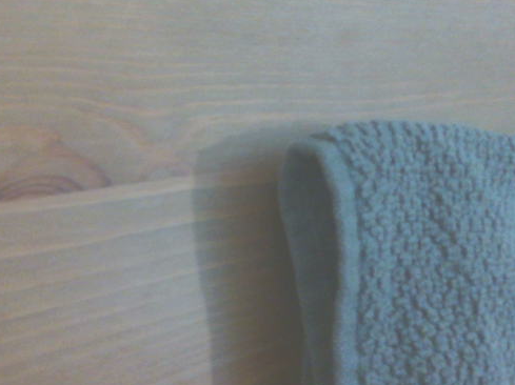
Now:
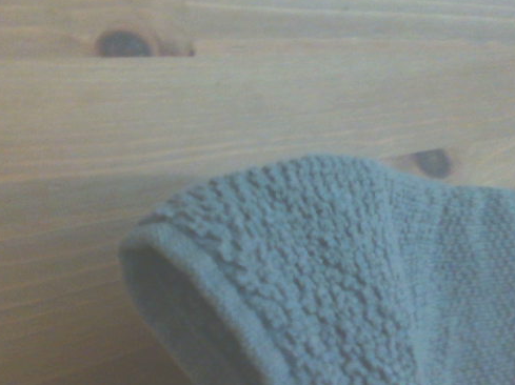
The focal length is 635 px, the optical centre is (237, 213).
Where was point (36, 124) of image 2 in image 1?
[306, 62]
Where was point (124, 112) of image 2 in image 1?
[375, 53]
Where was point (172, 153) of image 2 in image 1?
[413, 99]
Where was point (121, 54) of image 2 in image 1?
out of view
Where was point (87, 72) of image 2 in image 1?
[345, 9]
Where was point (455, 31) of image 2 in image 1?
out of view
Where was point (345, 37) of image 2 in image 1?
out of view
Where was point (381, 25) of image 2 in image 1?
out of view
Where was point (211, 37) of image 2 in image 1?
out of view
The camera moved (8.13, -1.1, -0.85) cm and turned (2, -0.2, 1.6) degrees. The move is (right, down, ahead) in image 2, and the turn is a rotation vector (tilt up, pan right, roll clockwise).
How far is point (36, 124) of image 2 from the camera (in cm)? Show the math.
In image 1: (306, 62)
Lens distortion: small
With the camera's turn undone = (306, 62) rotated by (-2, 0.2, -1.6) degrees = (304, 83)
Parallax in x = 304 − 36 = 268 px
Pixels from centre = 304 − 237 = 67 px
Depth = (focal length × move right − pixels from centre × move ahead) / parallax = (635 × 8.13 − 67 × (-0.85)) / 268 = (5162.55 − (-56.95)) / 268 = 5219.5 / 268 = 19.5 cm
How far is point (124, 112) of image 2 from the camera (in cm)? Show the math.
In image 1: (375, 53)
Lens distortion: small
With the camera's turn undone = (375, 53) rotated by (-2, 0.2, -1.6) degrees = (372, 72)
Parallax in x = 372 − 124 = 248 px
Pixels from centre = 372 − 237 = 135 px
Depth = (focal length × move right − pixels from centre × move ahead) / parallax = (635 × 8.13 − 135 × (-0.85)) / 248 = (5162.55 − (-114.75)) / 248 = 5277.3 / 248 = 21.3 cm
